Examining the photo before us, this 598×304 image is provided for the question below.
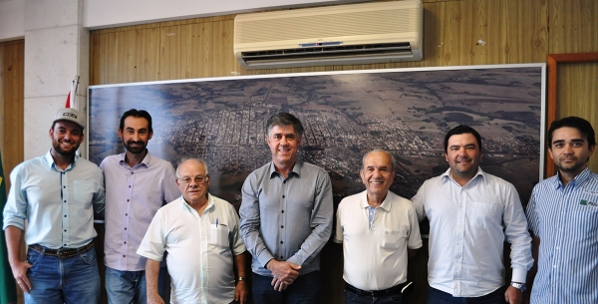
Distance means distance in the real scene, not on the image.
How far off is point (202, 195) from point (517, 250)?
1.87m

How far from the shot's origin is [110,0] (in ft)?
11.8

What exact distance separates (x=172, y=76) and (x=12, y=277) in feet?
6.49

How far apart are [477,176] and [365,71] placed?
3.46ft

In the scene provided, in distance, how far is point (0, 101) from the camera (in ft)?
13.2

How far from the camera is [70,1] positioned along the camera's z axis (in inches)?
143

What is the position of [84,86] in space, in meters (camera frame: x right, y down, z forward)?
(-1.86, -0.57, 3.64)

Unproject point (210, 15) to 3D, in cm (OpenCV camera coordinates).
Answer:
(-70, -109, 335)

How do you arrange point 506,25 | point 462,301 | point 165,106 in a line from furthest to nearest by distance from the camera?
point 165,106
point 506,25
point 462,301

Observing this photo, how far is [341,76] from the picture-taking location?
3020mm

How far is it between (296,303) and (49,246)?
5.53 ft

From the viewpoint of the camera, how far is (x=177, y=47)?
3.46 meters

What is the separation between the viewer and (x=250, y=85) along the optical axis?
3.22m

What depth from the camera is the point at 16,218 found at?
283 centimetres

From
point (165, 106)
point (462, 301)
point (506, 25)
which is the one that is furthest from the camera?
point (165, 106)

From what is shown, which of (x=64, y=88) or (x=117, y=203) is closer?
(x=117, y=203)

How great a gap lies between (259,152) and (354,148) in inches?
28.6

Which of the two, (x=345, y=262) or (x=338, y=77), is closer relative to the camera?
(x=345, y=262)

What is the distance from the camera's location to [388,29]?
110 inches

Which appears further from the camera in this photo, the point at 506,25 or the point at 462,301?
the point at 506,25

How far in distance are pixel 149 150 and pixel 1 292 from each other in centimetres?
149

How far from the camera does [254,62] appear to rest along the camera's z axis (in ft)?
10.4

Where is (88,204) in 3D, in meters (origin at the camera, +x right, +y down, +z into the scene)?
(-1.48, 0.37, 2.95)
